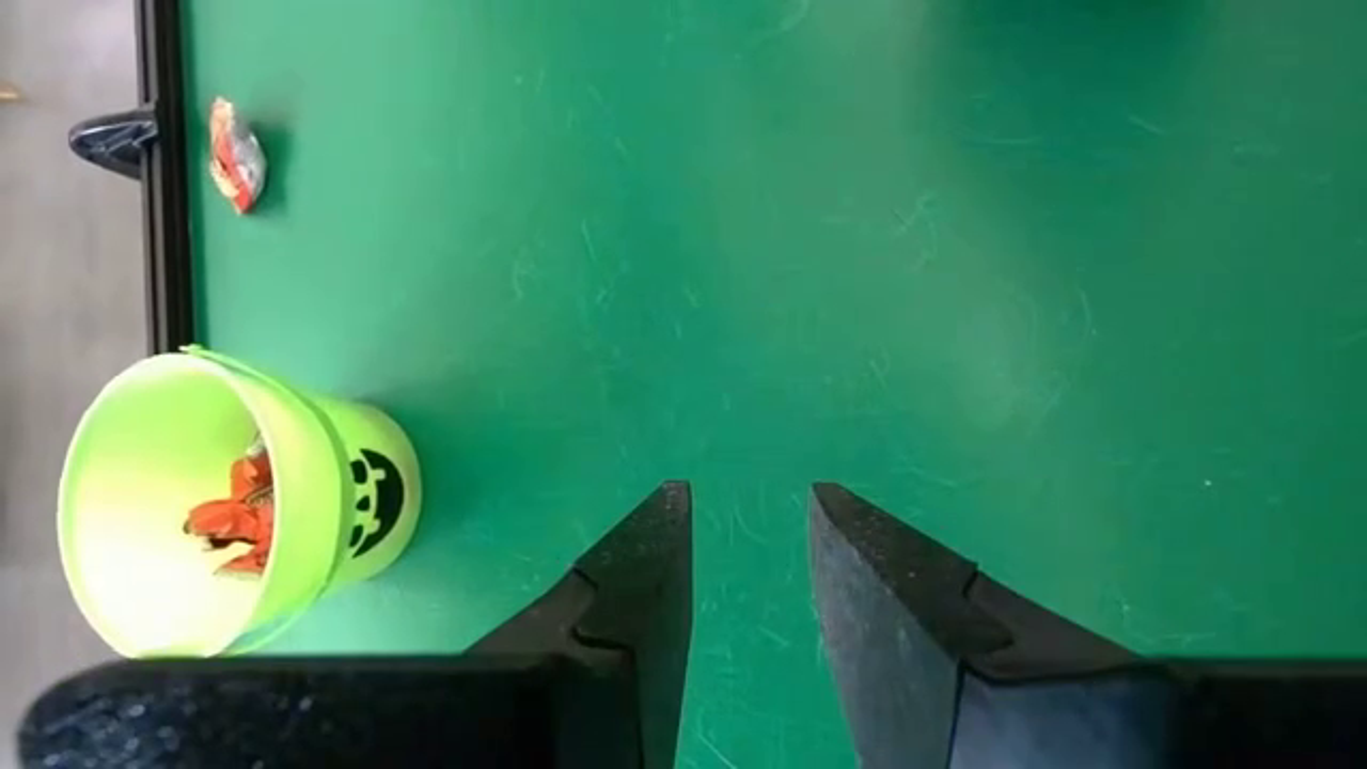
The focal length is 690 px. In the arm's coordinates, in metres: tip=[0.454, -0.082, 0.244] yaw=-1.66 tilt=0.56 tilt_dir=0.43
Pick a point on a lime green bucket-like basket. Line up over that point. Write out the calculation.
Lime green bucket-like basket: at (174, 419)
Where the gripper would land: (863, 493)
Gap right in the image ≈ -0.357 m
Gap up in the image ≈ 0.039 m
Image right, in the arm's axes = (cos(yaw), sin(yaw)) = (cos(-1.66), sin(-1.66)) = (-0.089, -0.996)
Image up, in the arm's axes = (-sin(yaw), cos(yaw)) = (0.996, -0.089)
Move = gap right × image right + gap up × image up = -0.357 × (-0.089, -0.996) + 0.039 × (0.996, -0.089) = (0.071, 0.352) m
Goal = tip + move = (0.454, -0.082) + (0.071, 0.352) = (0.525, 0.270) m
Distance to move = √(0.071² + 0.352²) = 0.359 m
Lined up already (within 0.02 m)? 0.359 ≥ 0.02, so no
